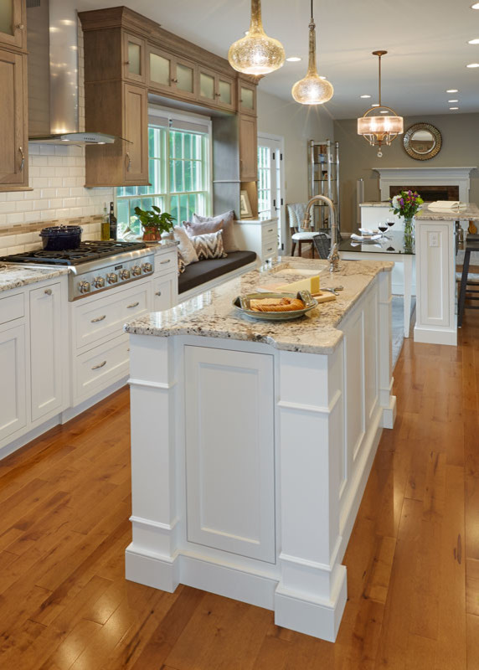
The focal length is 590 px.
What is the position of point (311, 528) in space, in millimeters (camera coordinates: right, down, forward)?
(219, 584, 1785)

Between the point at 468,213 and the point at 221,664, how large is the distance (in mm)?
4272

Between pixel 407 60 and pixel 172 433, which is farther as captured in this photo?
pixel 407 60

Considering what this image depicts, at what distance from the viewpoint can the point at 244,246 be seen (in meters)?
6.94

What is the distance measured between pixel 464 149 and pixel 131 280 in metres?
10.0

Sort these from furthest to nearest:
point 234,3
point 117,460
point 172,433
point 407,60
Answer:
point 407,60
point 234,3
point 117,460
point 172,433

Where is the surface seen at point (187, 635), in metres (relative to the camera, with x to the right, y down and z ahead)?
(-0.16, 0.92, 1.80)

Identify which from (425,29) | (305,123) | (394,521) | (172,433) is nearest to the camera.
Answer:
(172,433)

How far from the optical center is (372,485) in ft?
8.91

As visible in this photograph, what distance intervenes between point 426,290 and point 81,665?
13.4ft

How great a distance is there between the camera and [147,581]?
204 cm

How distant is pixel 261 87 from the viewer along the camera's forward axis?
308 inches

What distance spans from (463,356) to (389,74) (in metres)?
4.19

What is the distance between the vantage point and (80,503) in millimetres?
2578

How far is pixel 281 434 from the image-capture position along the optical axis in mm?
1780

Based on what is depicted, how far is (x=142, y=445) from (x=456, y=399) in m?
2.49

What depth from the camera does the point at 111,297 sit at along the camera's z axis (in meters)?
3.82

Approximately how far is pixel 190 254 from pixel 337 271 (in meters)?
3.28

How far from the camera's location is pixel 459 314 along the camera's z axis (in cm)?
551

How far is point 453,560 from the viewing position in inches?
84.7

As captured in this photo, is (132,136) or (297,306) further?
(132,136)

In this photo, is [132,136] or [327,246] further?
[327,246]

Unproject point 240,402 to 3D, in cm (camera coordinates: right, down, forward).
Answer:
(0, 22, 188)
